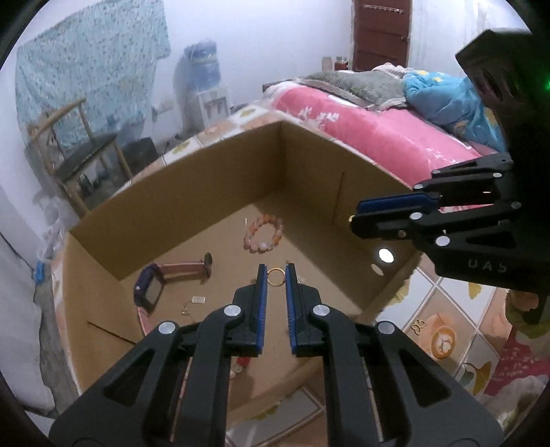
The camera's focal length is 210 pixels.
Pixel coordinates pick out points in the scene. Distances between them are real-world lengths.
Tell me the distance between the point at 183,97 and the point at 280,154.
162.8 cm
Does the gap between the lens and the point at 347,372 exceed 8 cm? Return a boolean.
false
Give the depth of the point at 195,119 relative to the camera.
150.7 cm
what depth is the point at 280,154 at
28.1 cm
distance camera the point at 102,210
16.7 cm
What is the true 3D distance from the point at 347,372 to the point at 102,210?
24.4 cm
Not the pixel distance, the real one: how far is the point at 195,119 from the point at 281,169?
157.2 cm
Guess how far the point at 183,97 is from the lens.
139.5 cm
